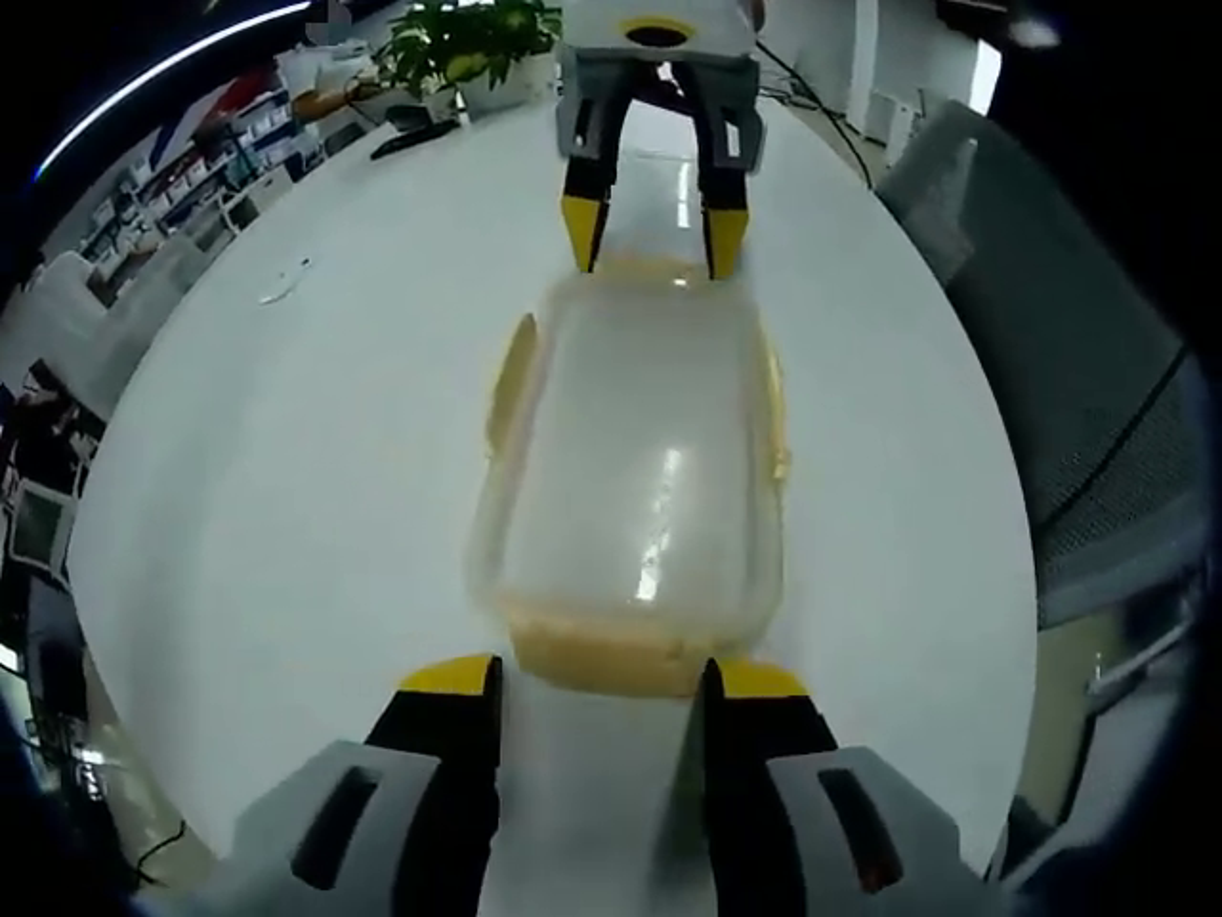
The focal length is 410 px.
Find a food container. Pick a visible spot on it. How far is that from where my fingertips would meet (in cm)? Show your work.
Where the fingertips would meet: at (596, 628), depth ≈ 12.4 cm
Food container: at (625, 558), depth ≈ 14.0 cm
Ahead = object depth − fingertip depth = 14.0 − 12.4 = 1.6 cm
Right of the fingertips ≈ 1.0 cm
Down from the fingertips ≈ -2.0 cm
Total distance = √(ahead² + right² + down²) = √(1.6² + 1.0² + (-2.0)²) = 2.7 cm
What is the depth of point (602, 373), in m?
0.177
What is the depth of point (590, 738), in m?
0.113
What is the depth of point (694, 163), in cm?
29.2
